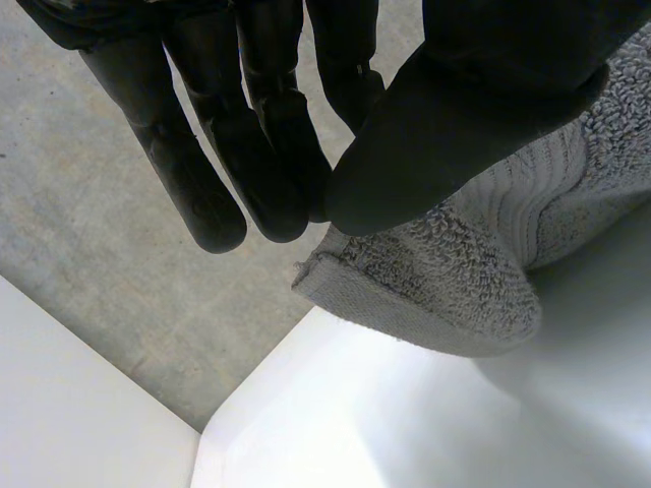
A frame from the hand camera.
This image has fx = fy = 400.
| 3D distance between the spot at [326, 105] and the spot at [411, 50] | 173 millimetres |
| far object the spot at [52, 431] vs the spot at [10, 239] | The spot at [10, 239] |
| d(the spot at [257, 407], the spot at [95, 343]) | 277 millimetres |
| Euclidean distance the spot at [229, 388] to the spot at [10, 239] | 382 millimetres |
